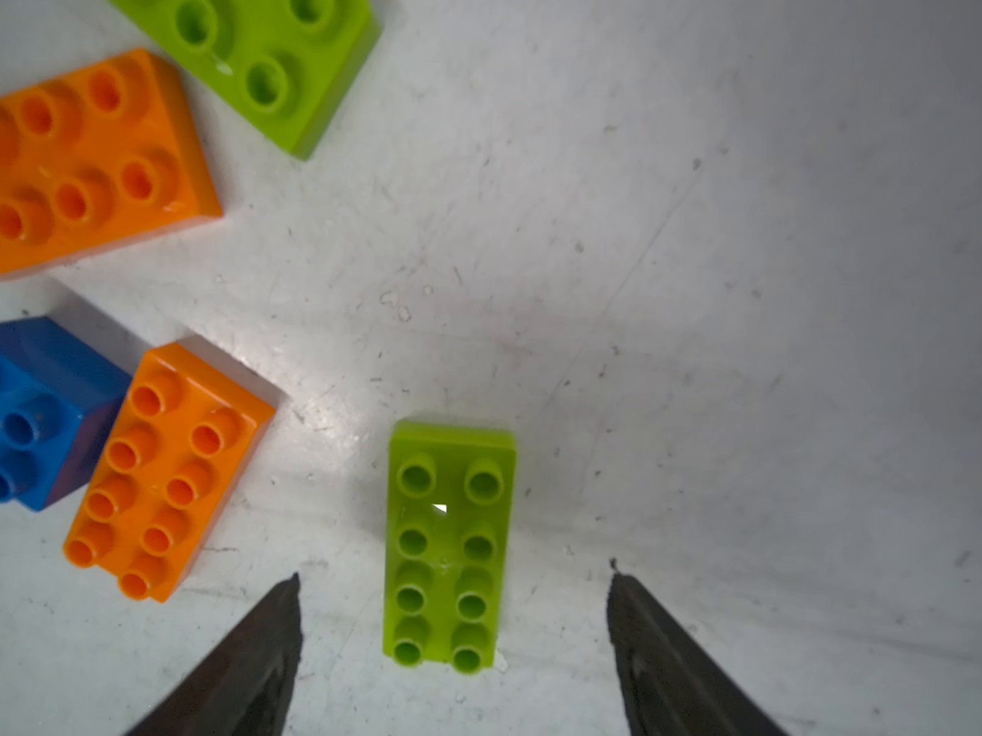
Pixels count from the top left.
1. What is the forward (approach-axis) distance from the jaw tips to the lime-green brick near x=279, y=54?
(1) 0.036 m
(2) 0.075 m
(1)
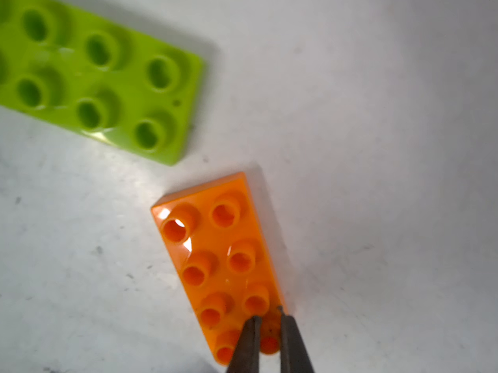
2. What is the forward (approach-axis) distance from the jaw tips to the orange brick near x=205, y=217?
0.008 m
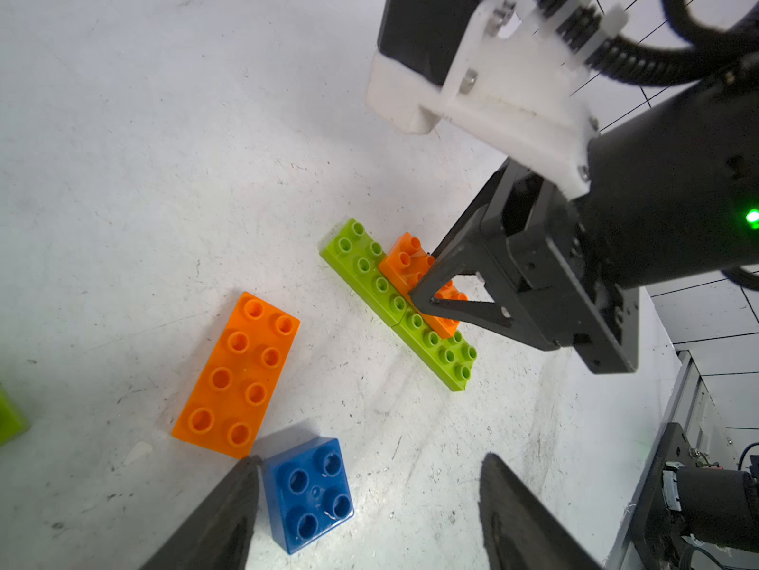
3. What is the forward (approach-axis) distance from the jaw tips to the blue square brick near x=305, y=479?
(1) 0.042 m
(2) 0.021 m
(2)
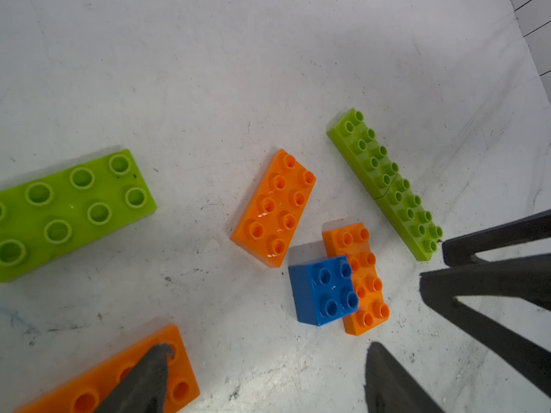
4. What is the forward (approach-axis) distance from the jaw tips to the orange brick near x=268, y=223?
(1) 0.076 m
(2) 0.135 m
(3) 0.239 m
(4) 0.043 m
(1)
